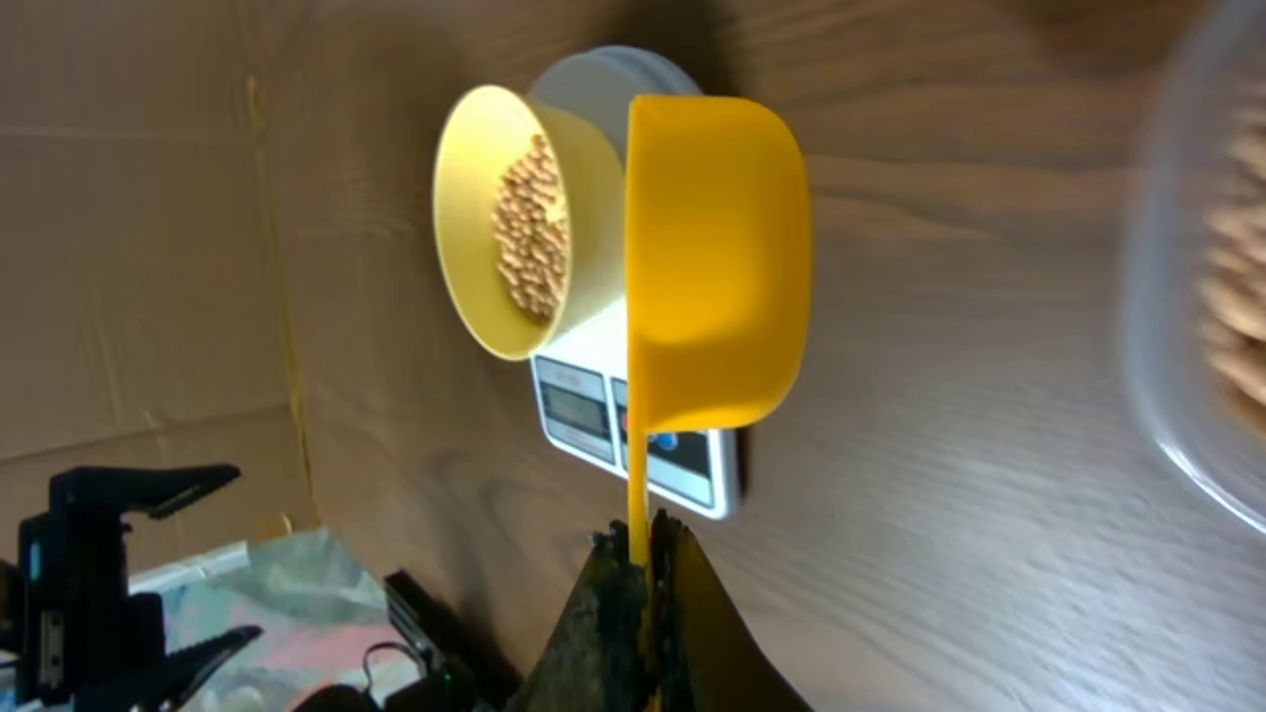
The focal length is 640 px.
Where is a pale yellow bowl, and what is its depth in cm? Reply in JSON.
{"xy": [499, 117], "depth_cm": 29.2}
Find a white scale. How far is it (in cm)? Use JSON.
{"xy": [590, 86], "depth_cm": 28.9}
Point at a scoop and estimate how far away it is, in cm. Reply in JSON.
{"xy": [719, 234], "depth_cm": 9.6}
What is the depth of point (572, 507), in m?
0.433
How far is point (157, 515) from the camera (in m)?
0.406
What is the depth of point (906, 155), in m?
0.226
